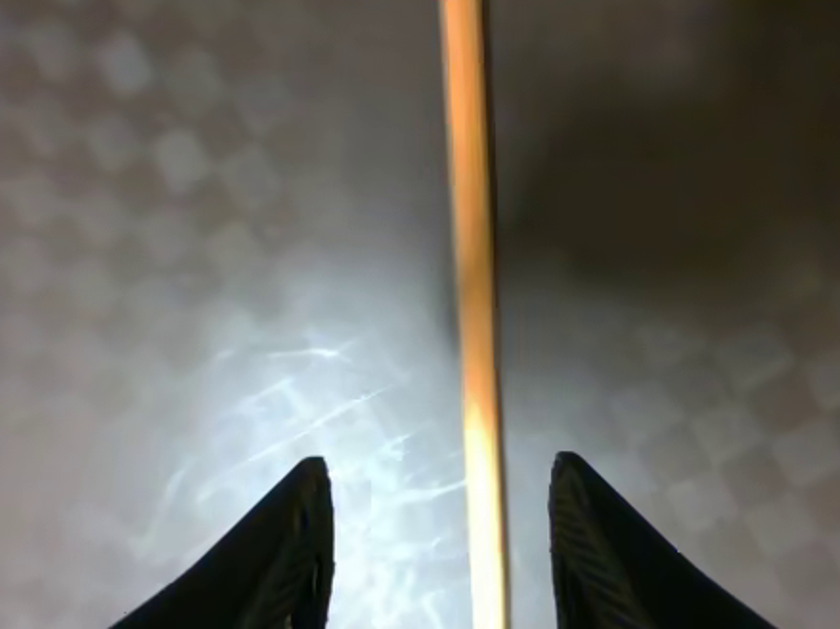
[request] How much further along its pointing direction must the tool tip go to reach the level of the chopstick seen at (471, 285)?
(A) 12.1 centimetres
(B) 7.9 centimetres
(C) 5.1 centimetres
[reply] C
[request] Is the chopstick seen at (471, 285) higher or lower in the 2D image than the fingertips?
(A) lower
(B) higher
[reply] B
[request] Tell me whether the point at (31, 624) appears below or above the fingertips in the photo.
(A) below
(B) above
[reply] A
